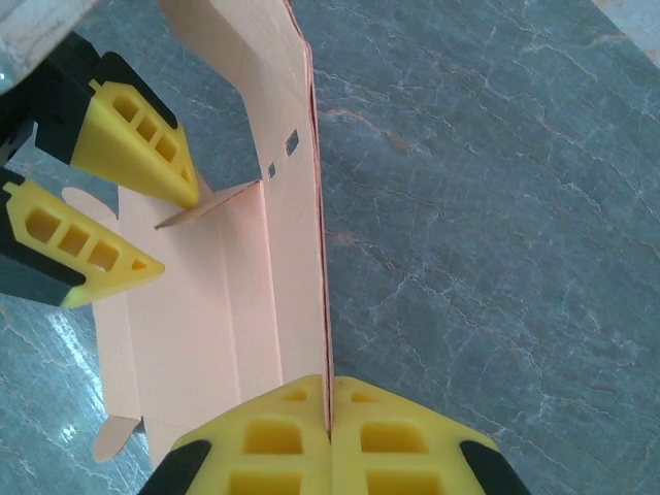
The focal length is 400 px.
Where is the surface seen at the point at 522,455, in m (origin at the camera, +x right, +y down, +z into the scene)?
(0.147, 0.165, 0.312)

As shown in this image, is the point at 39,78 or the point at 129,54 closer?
the point at 39,78

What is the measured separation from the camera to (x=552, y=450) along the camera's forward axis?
0.31 metres

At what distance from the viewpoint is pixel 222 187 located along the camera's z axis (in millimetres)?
340

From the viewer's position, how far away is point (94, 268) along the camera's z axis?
0.491 feet

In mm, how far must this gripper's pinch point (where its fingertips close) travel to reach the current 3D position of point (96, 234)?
113

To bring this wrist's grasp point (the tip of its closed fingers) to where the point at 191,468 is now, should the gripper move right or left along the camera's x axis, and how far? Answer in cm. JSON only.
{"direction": "left", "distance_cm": 2.1}

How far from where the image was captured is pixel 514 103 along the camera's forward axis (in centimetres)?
36.8

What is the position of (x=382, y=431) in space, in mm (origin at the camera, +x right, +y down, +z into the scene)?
(9, 34, 72)

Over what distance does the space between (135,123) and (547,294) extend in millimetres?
325

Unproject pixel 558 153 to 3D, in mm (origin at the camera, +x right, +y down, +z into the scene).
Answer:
(202, -82, 361)

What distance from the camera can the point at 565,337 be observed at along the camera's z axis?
0.33 meters

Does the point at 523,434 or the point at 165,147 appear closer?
the point at 165,147

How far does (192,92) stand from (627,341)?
0.43 m

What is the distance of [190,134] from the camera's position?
13.68 inches

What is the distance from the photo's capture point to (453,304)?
0.33 m

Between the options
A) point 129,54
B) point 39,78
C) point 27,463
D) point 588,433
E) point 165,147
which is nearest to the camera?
point 39,78

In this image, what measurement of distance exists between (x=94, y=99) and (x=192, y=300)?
0.405ft

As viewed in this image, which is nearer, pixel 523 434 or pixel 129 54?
pixel 523 434

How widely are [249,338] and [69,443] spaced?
0.20 m

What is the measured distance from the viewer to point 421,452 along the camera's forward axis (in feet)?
0.22

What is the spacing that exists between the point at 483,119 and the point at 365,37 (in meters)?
0.13

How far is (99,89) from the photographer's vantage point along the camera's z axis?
158mm

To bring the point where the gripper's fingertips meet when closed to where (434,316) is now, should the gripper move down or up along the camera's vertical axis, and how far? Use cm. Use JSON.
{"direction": "down", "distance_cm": 2.4}

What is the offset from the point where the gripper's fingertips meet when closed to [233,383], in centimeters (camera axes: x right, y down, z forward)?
(-5.7, 4.3, 13.4)

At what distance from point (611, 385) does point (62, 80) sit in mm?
411

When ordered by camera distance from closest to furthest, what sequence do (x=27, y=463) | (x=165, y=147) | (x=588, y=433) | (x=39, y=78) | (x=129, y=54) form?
(x=39, y=78) < (x=165, y=147) < (x=27, y=463) < (x=588, y=433) < (x=129, y=54)
